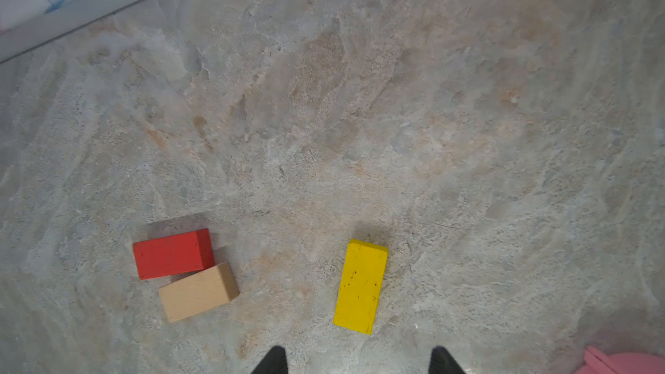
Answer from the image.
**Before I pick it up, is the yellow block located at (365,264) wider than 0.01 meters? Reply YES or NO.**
YES

